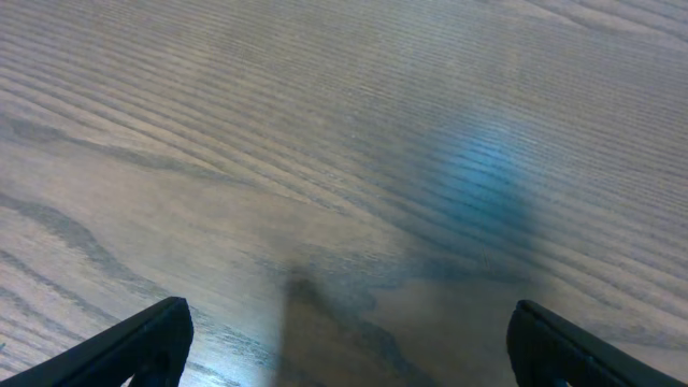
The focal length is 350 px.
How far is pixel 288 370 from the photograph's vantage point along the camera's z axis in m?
0.147

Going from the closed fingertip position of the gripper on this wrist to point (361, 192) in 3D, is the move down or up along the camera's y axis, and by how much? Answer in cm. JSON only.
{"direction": "up", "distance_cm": 3.4}

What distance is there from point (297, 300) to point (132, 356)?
0.090m

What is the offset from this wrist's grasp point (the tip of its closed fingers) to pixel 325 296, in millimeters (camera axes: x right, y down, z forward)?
(-9, 13, 64)

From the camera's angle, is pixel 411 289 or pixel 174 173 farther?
pixel 174 173

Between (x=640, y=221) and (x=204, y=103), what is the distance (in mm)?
241

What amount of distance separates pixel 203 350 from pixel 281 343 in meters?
0.033

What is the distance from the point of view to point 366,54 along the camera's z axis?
0.712 ft

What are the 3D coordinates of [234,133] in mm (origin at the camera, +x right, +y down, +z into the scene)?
(-62, -33, 193)

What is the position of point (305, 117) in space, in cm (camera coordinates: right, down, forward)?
(-2.3, -4.3, 19.8)

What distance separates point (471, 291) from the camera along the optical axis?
0.524 ft

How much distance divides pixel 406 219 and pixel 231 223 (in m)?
0.087

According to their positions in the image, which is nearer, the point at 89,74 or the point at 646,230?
the point at 646,230

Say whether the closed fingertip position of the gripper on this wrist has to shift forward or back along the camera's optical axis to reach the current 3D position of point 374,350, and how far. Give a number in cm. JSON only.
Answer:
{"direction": "forward", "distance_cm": 5.5}

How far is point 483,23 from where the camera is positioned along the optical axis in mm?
229

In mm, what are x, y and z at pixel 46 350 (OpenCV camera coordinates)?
(-129, 68, 149)

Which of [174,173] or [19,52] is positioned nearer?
[174,173]

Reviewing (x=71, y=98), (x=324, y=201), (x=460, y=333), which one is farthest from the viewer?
(x=71, y=98)

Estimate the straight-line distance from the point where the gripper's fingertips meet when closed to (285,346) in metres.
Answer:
0.069

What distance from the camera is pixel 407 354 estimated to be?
0.149 m

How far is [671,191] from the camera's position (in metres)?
0.180

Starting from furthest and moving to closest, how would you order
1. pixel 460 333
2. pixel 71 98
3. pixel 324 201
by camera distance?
pixel 71 98 → pixel 324 201 → pixel 460 333

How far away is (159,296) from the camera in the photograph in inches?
6.24

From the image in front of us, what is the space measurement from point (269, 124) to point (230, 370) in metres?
0.124

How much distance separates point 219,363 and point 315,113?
0.134 meters

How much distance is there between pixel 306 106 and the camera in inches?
7.89

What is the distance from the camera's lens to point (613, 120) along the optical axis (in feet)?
0.650
